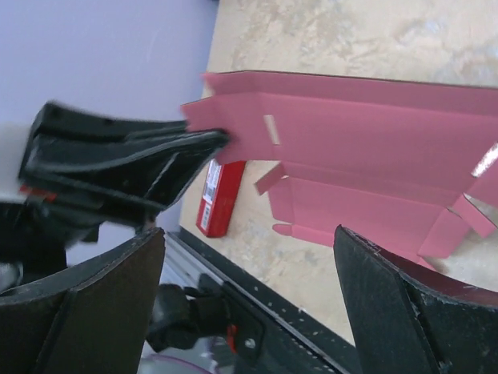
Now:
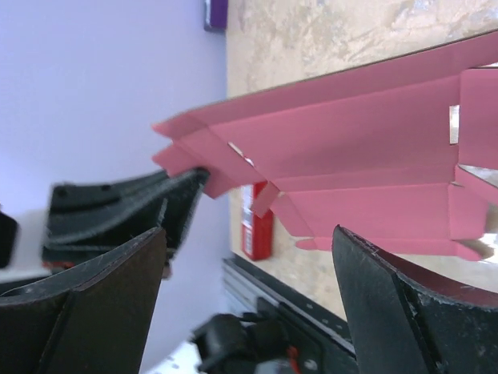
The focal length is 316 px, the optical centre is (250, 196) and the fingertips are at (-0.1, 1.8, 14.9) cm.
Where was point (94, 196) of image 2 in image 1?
[94, 128]
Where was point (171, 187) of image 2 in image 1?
[187, 143]
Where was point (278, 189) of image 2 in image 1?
[284, 172]
